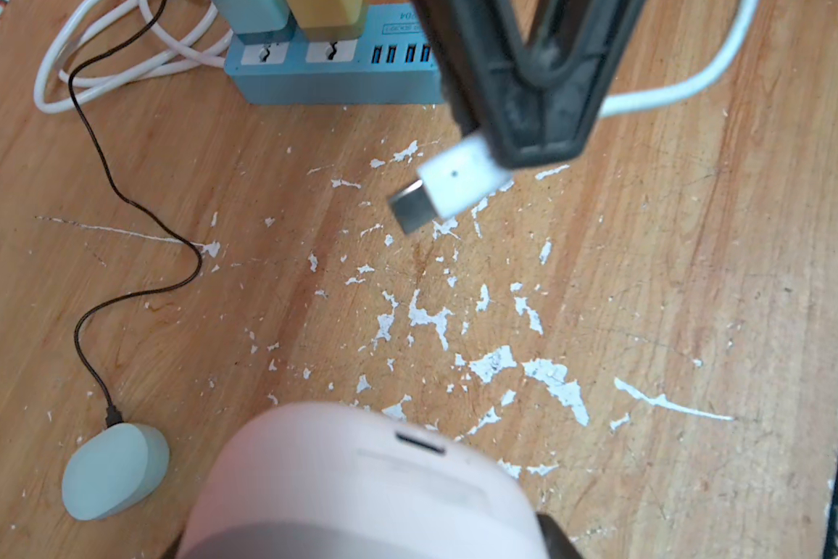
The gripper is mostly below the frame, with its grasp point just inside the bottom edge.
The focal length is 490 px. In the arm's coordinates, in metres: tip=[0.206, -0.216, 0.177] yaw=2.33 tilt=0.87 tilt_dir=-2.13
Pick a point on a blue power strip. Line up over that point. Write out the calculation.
Blue power strip: pixel (379, 69)
Where the gripper would land: (371, 541)
Offset right in the image ≈ -0.032 m
Offset up in the image ≈ 0.226 m
Image right, in the arm's axes = (cos(yaw), sin(yaw)) = (cos(2.33), sin(2.33)) = (-0.688, 0.725)
Image up, in the arm's axes = (-sin(yaw), cos(yaw)) = (-0.725, -0.688)
Move = offset right · image right + offset up · image up = -0.032 · (-0.688, 0.725) + 0.226 · (-0.725, -0.688) = (-0.142, -0.179) m
New position = tip + move = (0.206, -0.216) + (-0.142, -0.179) = (0.064, -0.395) m
Distance to move = √((-0.142)² + (-0.179)²) = 0.228 m
Lined up before moving (within 0.02 m)? 0.228 ≥ 0.02, so no
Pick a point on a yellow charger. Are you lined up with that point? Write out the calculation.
Yellow charger: pixel (326, 2)
Where the gripper would land: (371, 541)
Offset right in the image ≈ -0.055 m
Offset up in the image ≈ 0.250 m
Image right, in the arm's axes = (cos(yaw), sin(yaw)) = (cos(2.33), sin(2.33)) = (-0.688, 0.725)
Image up, in the arm's axes = (-sin(yaw), cos(yaw)) = (-0.725, -0.688)
Move = offset right · image right + offset up · image up = -0.055 · (-0.688, 0.725) + 0.250 · (-0.725, -0.688) = (-0.143, -0.212) m
New position = tip + move = (0.206, -0.216) + (-0.143, -0.212) = (0.063, -0.428) m
Distance to move = √((-0.143)² + (-0.212)²) = 0.256 m
Lined up (within 0.02 m)? 0.256 ≥ 0.02, so no
